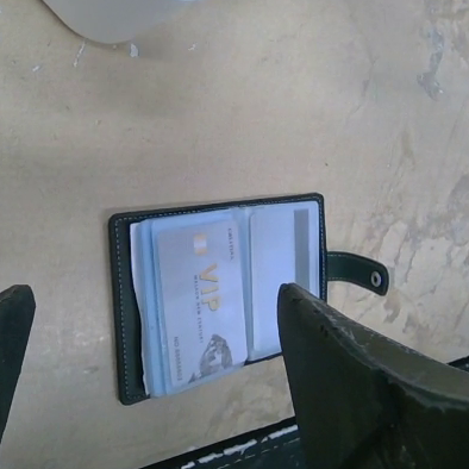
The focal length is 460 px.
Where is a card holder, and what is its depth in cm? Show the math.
Pixel: (275, 233)
Opposite edges: (239, 202), (255, 360)
Size in pixels = √((255 - 239)² + (360 - 202)²) = 159 px
Actual size ≈ 9.8 cm
Distance from the camera = focal length · actual size / size in pixels = 460 · 9.8 / 159 = 28.4 cm
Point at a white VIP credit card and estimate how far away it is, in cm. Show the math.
Pixel: (199, 257)
Opposite edges: (195, 227), (209, 374)
Size in pixels = √((209 - 195)² + (374 - 227)²) = 148 px
Actual size ≈ 8.4 cm
Distance from the camera = focal length · actual size / size in pixels = 460 · 8.4 / 148 = 26.1 cm
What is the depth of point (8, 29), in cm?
21.1
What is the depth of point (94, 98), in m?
0.23
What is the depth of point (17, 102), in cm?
21.5
